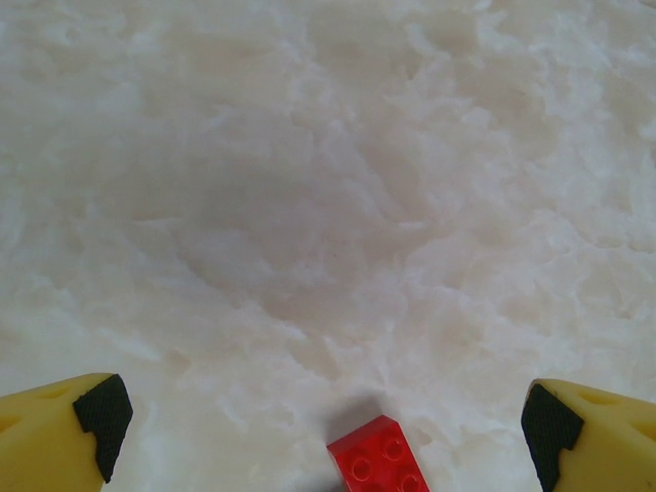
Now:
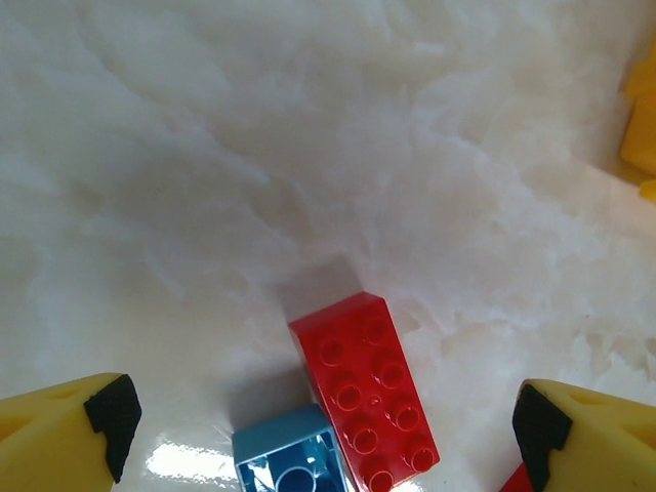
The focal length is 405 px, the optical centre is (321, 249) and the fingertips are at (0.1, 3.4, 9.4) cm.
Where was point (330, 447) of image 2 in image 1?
out of view
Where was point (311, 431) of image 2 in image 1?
out of view
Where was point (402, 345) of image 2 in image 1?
[416, 458]
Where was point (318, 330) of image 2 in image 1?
[349, 451]
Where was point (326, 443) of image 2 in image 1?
out of view
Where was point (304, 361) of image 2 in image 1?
[342, 477]
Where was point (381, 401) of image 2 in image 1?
out of view
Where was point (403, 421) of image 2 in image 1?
out of view
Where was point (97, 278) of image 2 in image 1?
[186, 421]
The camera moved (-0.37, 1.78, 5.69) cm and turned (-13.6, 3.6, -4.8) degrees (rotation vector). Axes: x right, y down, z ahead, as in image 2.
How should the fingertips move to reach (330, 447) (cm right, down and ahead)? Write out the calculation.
Same point in image 1: out of view, so can't triangulate
Depth ~ 12.8 cm
Right of the camera = (x - centre x) * depth / focal length = (330 - 321) * 12.8 / 405 = 0.3 cm
Down from the camera = (y - centre y) * depth / focal length = (447 - 249) * 12.8 / 405 = 6.3 cm
From the fingertips = (right, down, depth) - fingertips = (0.3, 6.3, 12.8) - (0.1, 3.4, 9.4) = (0.2, 2.9, 3.4) cm
Between the fingers? no
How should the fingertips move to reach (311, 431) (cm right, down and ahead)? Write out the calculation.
Same point in image 1: out of view, so can't triangulate
Depth ~ 13.0 cm
Right of the camera = (x - centre x) * depth / focal length = (311 - 321) * 13.0 / 405 = -0.3 cm
Down from the camera = (y - centre y) * depth / focal length = (431 - 249) * 13.0 / 405 = 5.8 cm
From the fingertips = (right, down, depth) - fingertips = (-0.3, 5.8, 13.0) - (0.1, 3.4, 9.4) = (-0.4, 2.4, 3.6) cm
Between the fingers? no
